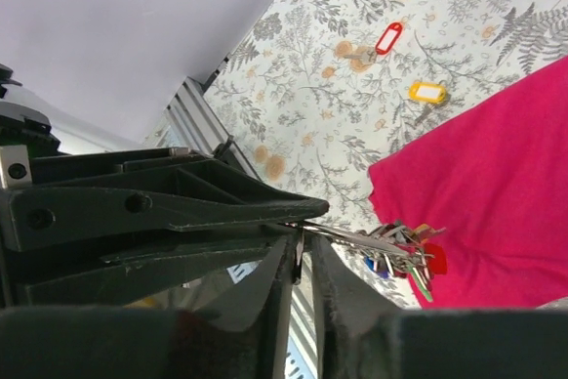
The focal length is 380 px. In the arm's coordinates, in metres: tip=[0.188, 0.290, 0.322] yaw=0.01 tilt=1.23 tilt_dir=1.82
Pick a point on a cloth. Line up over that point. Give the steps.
Cloth: at (514, 174)
Spot straight below the gripper: (472, 278)
Gap right in the picture: about 0.051 m
Gap up in the picture: about 0.099 m
Picture right, in the arm's axes = (cos(yaw), sin(yaw)) = (cos(0.01), sin(0.01)) = (1.000, 0.010)
Picture up, in the arm's axes = (-sin(yaw), cos(yaw)) = (-0.010, 1.000)
Move = gap right * picture right + gap up * picture up = 0.051 * (1.000, 0.010) + 0.099 * (-0.010, 1.000) = (0.050, 0.100) m
Goal = tip + move = (0.188, 0.290) + (0.050, 0.100) = (0.238, 0.390) m
Distance to move = sqrt(0.050^2 + 0.100^2) = 0.112 m
Lined up to begin with (within 0.02 m)? 0.112 >= 0.02, so no
